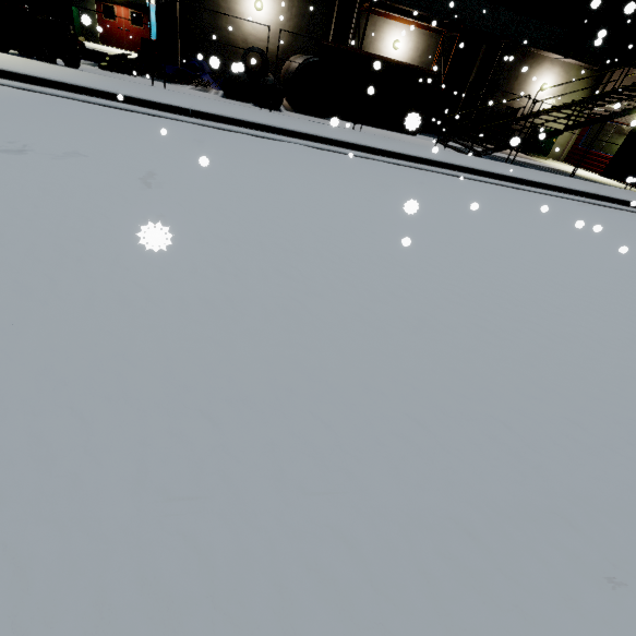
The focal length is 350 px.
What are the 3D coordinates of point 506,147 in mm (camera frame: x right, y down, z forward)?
(7404, -6673, 13946)

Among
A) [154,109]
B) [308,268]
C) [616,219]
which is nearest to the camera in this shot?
[308,268]

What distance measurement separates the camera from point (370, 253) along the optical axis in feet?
14.1

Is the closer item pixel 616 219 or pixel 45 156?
pixel 45 156

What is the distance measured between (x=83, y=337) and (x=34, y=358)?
28cm

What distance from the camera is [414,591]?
1.47 m

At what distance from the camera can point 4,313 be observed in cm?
222

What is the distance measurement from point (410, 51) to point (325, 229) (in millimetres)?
19045

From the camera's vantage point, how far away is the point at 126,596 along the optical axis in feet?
4.10

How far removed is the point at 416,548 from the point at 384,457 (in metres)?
0.46

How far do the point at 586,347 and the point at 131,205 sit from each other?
5067 mm

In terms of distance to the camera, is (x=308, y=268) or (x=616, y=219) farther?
(x=616, y=219)

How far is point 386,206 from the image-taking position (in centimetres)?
615

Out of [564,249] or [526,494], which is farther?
[564,249]

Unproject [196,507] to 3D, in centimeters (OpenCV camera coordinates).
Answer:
(-54, 85, 154)

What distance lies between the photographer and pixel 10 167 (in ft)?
13.4

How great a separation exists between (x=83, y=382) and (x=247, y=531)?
4.06 ft

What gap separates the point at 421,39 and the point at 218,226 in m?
20.2

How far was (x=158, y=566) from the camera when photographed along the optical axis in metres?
1.34

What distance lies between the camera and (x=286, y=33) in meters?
17.0

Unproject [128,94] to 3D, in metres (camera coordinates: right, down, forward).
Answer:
(-4.51, -5.31, 8.27)

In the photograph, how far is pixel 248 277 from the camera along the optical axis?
127 inches

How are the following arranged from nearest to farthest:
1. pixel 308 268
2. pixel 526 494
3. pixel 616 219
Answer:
pixel 526 494, pixel 308 268, pixel 616 219
